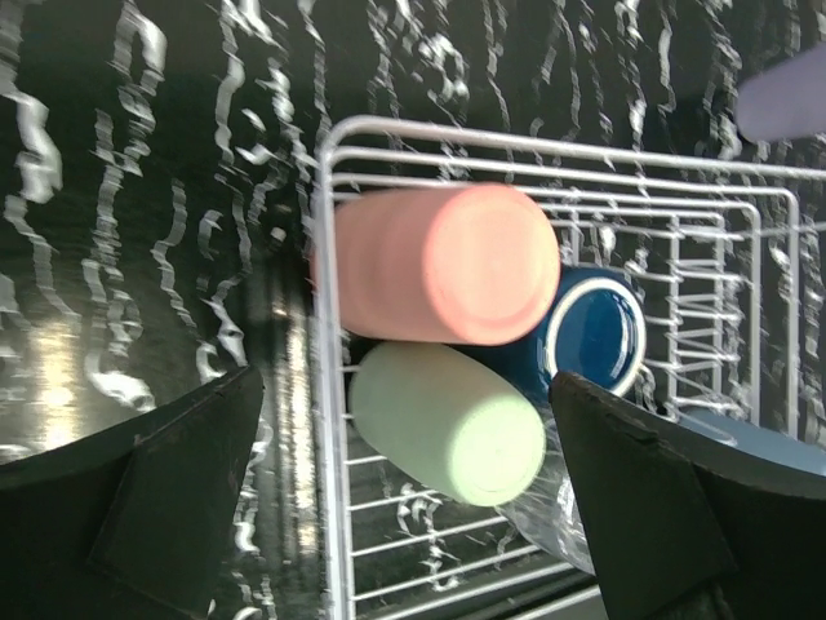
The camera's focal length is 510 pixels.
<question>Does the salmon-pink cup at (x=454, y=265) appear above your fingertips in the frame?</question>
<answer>yes</answer>
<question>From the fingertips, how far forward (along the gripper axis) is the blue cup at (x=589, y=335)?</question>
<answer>3.4 inches</answer>
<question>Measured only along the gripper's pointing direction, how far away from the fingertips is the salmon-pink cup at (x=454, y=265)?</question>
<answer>1.9 inches</answer>
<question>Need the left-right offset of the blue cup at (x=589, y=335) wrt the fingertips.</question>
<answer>3.7 inches right</answer>
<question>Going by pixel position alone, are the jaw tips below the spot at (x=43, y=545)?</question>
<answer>no</answer>
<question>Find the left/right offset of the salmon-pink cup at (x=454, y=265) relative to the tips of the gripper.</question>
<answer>0.6 inches right</answer>
